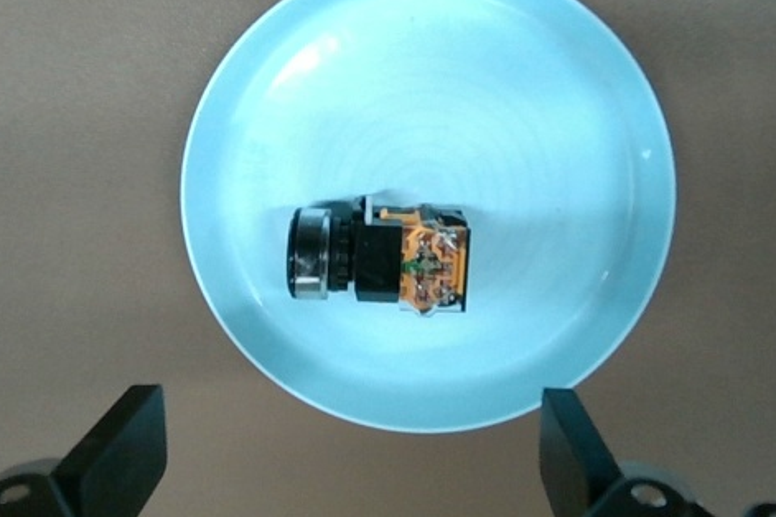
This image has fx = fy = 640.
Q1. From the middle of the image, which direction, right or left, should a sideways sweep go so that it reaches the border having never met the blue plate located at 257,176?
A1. right

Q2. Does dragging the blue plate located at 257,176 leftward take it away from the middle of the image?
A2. yes

